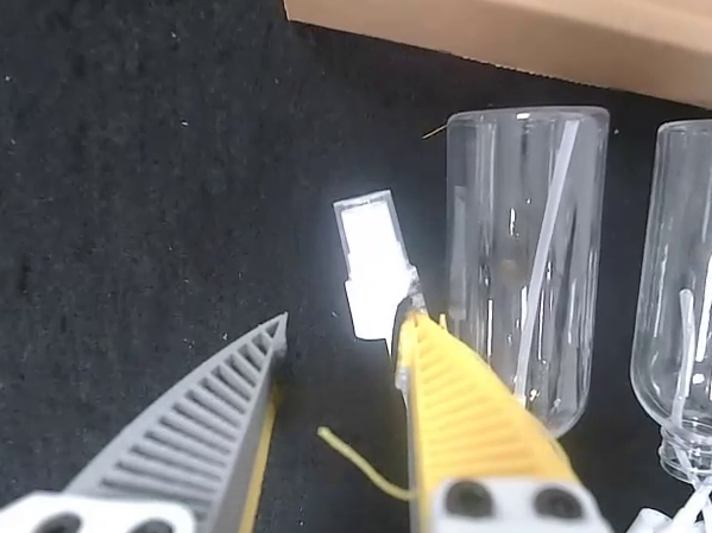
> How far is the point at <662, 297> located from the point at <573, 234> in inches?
Approximately 1.8 inches.
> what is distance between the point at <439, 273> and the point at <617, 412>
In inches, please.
I'd say 3.1 inches.
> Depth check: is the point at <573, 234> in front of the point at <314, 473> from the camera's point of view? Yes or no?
Yes
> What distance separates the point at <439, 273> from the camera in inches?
Looks like 6.9 inches.
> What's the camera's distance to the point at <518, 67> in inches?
6.3 inches from the camera.
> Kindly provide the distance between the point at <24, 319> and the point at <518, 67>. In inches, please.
Somewhere around 6.6 inches.
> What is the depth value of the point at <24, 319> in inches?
6.6 inches or so.
